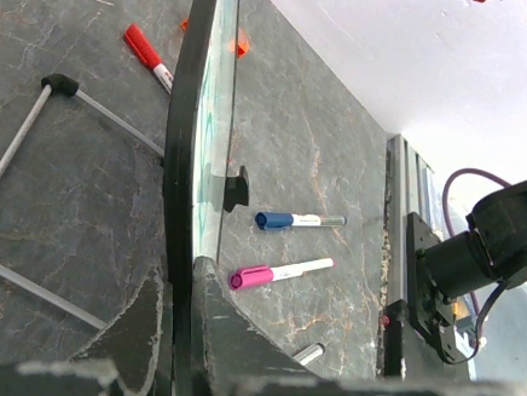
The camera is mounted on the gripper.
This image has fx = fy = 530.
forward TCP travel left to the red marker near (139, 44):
30cm
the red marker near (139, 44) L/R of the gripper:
Left
